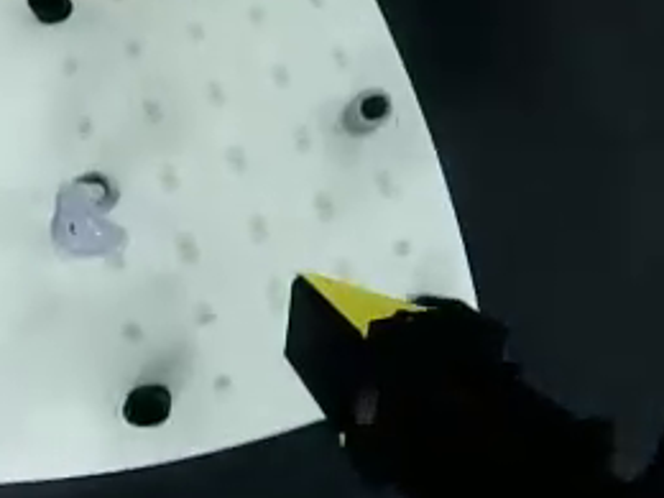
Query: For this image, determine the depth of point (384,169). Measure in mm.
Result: 159
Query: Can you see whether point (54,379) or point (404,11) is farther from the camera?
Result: point (404,11)
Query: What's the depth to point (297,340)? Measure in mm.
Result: 115
